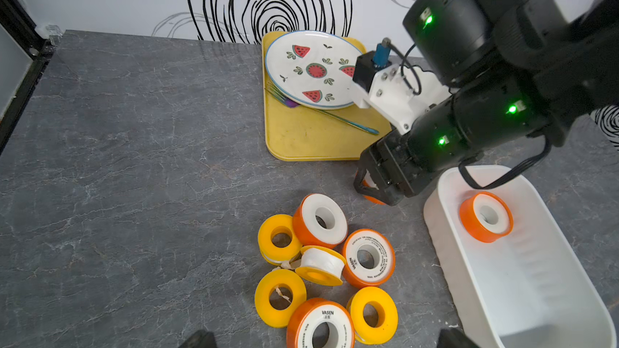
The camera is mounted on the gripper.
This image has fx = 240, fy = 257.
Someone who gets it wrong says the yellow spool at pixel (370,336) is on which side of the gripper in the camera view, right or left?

Left.

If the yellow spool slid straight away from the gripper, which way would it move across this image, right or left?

Right.

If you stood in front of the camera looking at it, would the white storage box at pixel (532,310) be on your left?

Yes.

